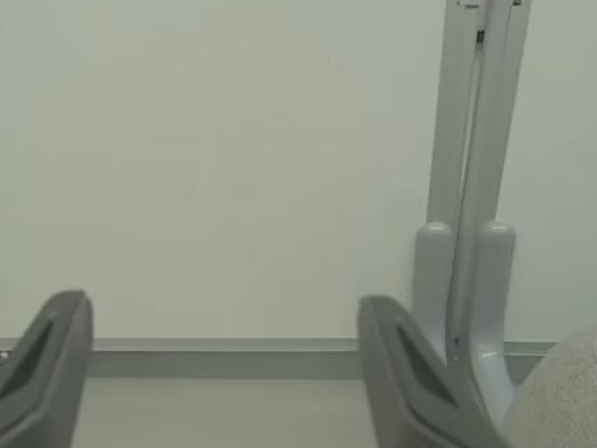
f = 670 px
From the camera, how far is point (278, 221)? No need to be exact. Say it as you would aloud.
seventy-seven centimetres
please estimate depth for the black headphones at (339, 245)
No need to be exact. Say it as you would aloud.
not in frame
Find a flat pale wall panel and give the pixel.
(77, 43)
